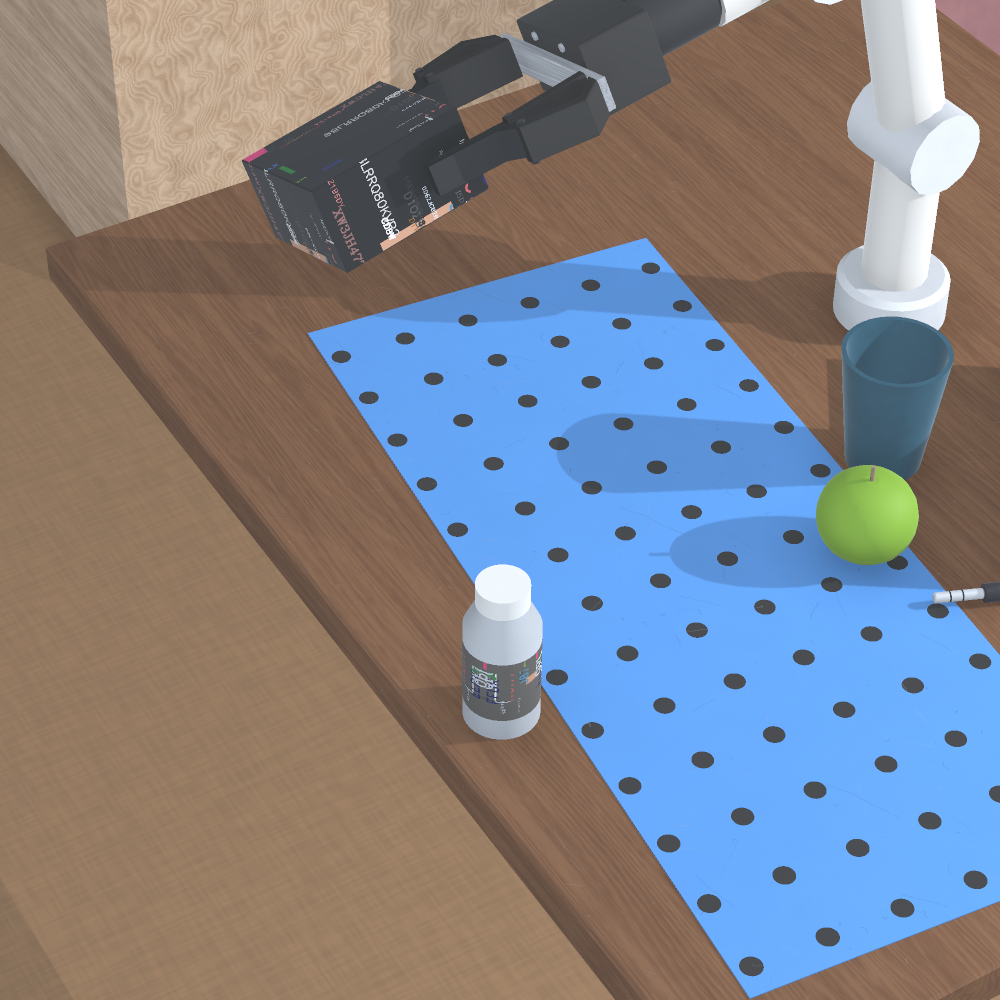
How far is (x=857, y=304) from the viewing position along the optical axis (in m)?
1.72

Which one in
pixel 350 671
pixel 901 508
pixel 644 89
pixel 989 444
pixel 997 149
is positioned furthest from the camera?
pixel 350 671

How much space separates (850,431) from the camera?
1620 mm

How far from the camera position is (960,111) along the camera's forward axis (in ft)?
5.36

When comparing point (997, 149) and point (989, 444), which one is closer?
point (989, 444)

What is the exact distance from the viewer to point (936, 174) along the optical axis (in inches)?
64.85

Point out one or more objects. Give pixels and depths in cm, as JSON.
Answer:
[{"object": "box", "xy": [359, 175], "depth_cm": 136.1}, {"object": "plug", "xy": [982, 593], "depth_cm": 155.0}]

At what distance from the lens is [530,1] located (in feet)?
10.07

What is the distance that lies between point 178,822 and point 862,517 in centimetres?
110.9

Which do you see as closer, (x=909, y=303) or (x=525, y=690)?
(x=525, y=690)

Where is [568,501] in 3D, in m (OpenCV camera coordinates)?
(0.041, 0.001, 1.617)

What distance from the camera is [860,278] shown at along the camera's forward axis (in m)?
1.73

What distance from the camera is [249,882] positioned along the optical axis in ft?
7.98

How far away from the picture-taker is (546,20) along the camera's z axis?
1442 mm

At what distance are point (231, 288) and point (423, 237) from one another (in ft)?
0.45

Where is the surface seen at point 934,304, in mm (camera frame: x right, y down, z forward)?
(278, -125, 1715)

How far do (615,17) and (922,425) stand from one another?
0.34m

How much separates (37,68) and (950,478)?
168.8cm
